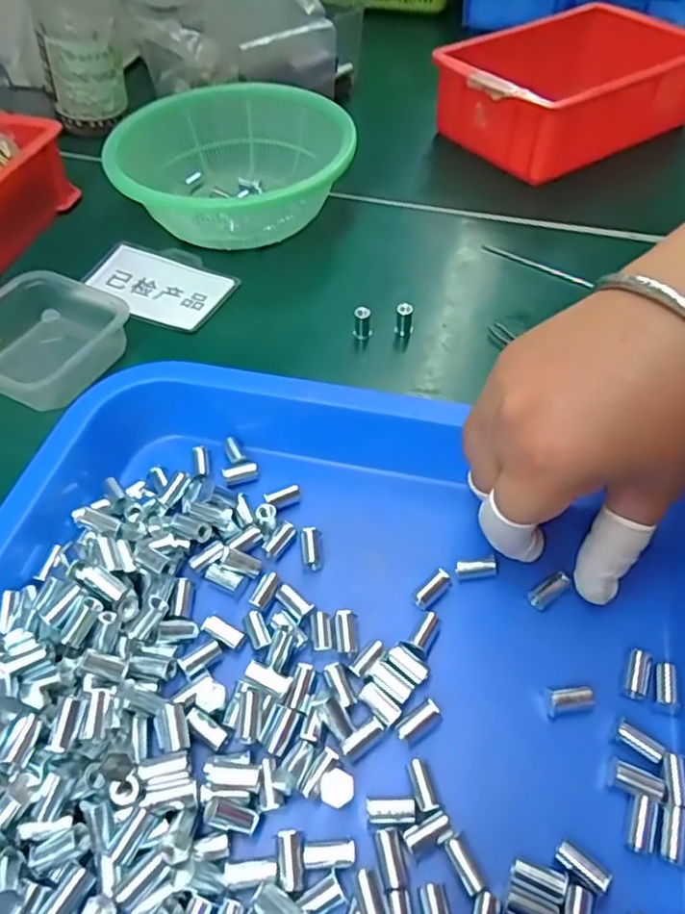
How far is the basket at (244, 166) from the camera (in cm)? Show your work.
Endpoints: (101, 153), (355, 153)
Physical size ≈ 18.0 cm
Size in the image = 355 - 101 = 254 px
Focal length ≈ 630 px
Depth = focal length * physical size / size in the image = 630 * 18.0 / 254 = 44.6 cm
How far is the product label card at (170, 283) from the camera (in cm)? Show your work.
Endpoints: (94, 269), (217, 309)
Physical size ≈ 8.4 cm
Size in the image = sqrt((217 - 94)^2 + (309 - 269)^2) = 129 px
Depth = focal length * physical size / size in the image = 630 * 8.4 / 129 = 41.0 cm
